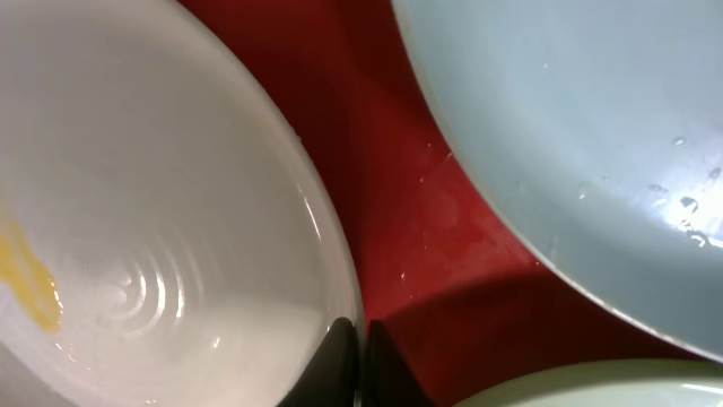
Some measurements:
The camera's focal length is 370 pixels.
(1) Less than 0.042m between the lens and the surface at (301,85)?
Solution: No
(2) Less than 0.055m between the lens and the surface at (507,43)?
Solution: No
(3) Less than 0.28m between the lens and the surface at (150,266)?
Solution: Yes
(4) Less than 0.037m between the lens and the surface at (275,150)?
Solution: No
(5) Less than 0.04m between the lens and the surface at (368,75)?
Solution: No
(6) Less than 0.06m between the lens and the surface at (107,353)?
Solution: No
